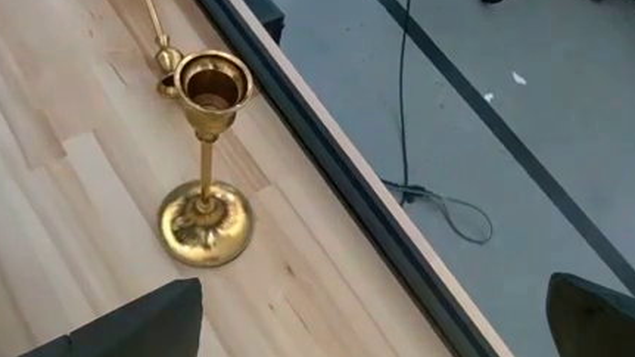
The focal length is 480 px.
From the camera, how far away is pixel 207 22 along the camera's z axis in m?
0.438

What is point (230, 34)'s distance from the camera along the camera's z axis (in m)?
0.420

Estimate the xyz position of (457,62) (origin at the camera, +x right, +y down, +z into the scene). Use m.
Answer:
(0.506, -0.414, 1.725)

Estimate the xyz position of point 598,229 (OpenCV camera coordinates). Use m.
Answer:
(0.909, 0.164, 1.486)

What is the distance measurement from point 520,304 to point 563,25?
49.13 inches

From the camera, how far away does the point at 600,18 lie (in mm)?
2019

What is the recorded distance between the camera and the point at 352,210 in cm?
37.0

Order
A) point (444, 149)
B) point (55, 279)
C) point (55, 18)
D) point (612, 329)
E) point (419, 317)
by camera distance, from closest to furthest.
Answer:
point (612, 329) < point (55, 279) < point (419, 317) < point (55, 18) < point (444, 149)

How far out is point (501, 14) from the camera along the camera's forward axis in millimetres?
1908

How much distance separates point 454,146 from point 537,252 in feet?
1.367

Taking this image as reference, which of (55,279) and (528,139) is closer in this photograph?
(55,279)

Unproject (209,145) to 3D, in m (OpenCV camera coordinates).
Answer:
(-0.055, -0.017, 0.251)

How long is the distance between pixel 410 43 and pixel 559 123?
23.72 inches

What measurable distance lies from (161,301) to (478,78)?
1769 mm

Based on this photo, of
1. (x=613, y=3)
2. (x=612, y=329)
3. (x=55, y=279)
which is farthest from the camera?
(x=613, y=3)

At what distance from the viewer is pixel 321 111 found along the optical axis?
398 mm

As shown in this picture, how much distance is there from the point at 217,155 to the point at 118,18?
158 mm

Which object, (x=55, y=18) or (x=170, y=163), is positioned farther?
(x=55, y=18)

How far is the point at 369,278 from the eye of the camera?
0.347m

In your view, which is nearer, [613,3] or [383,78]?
[383,78]

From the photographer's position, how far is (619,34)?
6.540 feet

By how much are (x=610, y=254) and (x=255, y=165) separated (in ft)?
4.822

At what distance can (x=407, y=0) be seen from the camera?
6.027ft
